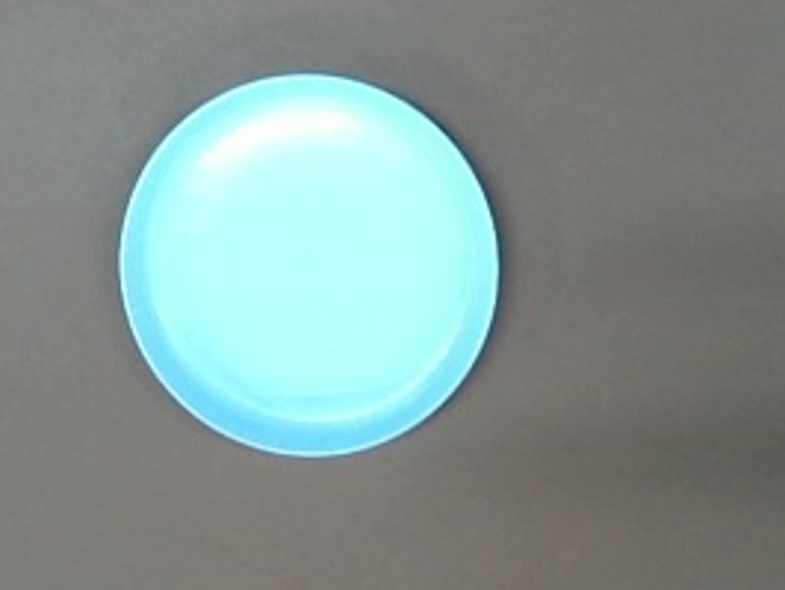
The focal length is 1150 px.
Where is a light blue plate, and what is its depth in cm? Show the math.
Location: (314, 264)
Edge pixels: (119, 265), (500, 265)
Span in pixels = 500 - 119 = 381 px
Real span ≈ 18.7 cm
Distance = focal length · real span / span in pixels = 1150 · 18.7 / 381 = 56.4 cm
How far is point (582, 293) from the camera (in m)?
0.57
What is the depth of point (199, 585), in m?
0.62
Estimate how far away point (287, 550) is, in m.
0.61
